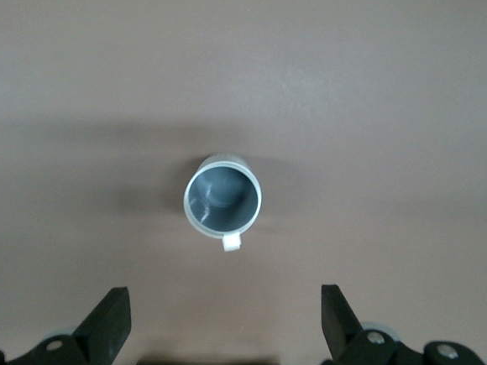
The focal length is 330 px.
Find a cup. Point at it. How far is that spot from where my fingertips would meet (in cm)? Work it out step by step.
Where the fingertips would meet: at (225, 291), depth: about 16.4 cm
Cup: at (223, 195), depth: about 44.4 cm
Ahead = object depth - fingertip depth = 44.4 - 16.4 = 28.0 cm
Right of the fingertips: about -2.1 cm
Down from the fingertips: about -2.9 cm
Distance = sqrt(ahead^2 + right^2 + down^2) = sqrt(28.0^2 + (-2.1)^2 + (-2.9)^2) = 28.2 cm
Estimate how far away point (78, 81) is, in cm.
40.6
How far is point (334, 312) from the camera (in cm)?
12.4
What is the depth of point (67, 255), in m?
0.452
